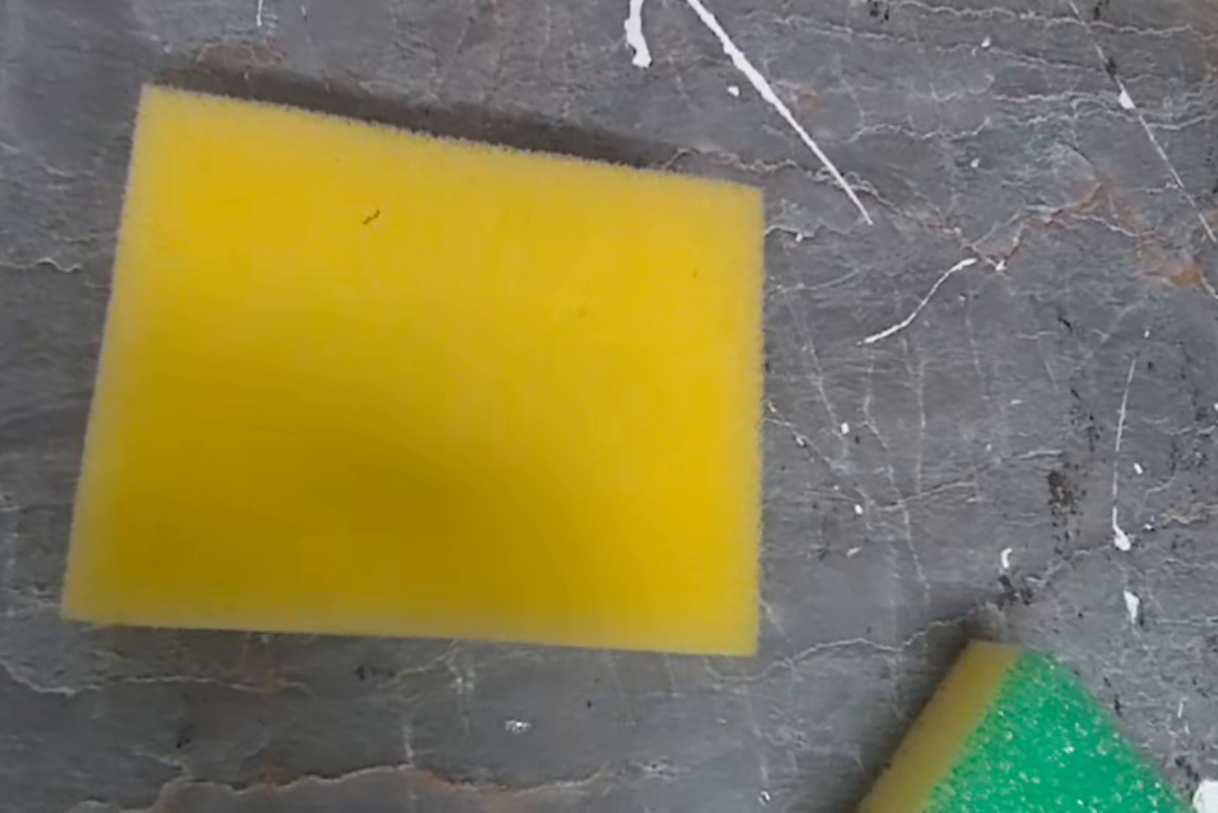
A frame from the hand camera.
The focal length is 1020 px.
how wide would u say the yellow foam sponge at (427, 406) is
6.9 centimeters
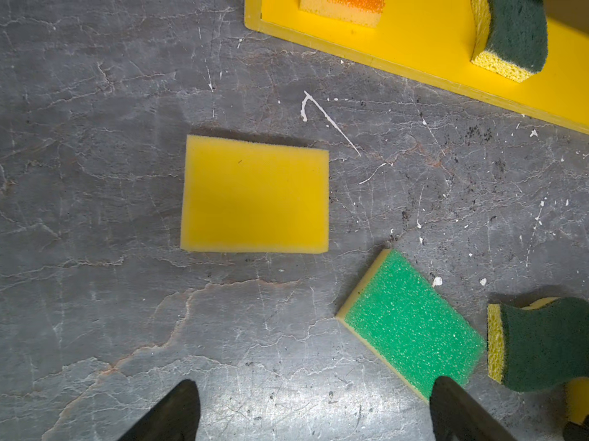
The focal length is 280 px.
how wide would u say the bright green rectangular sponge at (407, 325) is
7.0 centimeters
